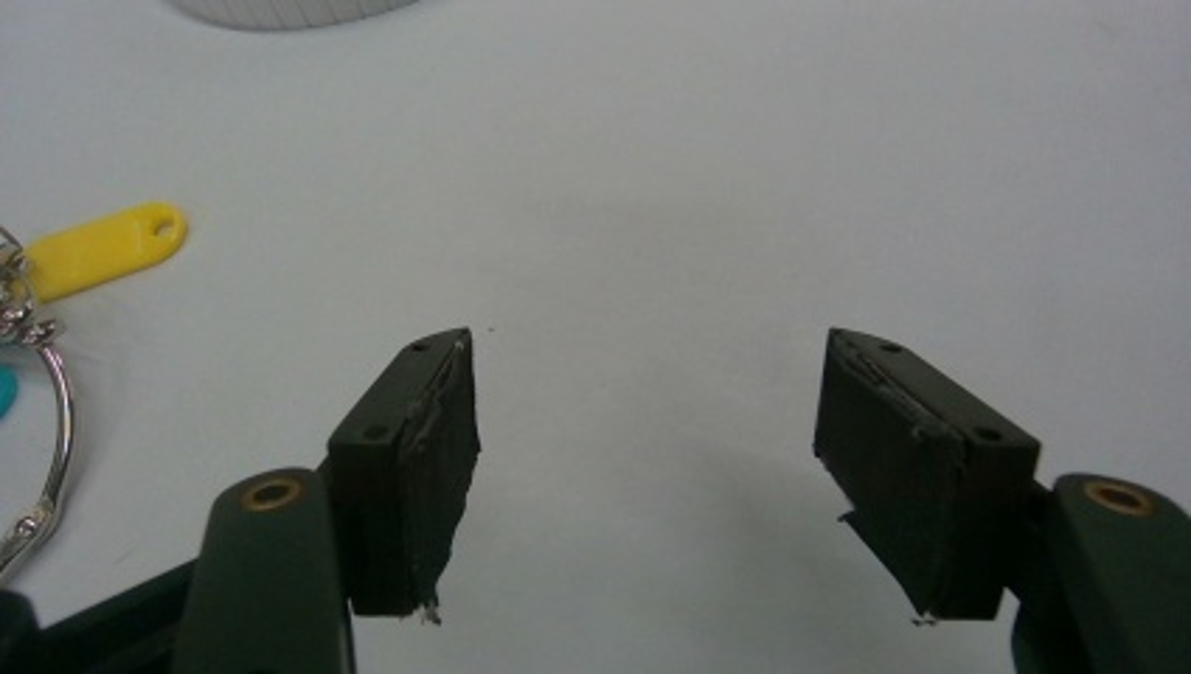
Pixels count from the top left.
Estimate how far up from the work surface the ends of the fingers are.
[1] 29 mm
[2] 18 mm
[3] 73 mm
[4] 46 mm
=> 1
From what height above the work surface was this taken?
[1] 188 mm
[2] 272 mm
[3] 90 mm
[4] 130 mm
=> 4
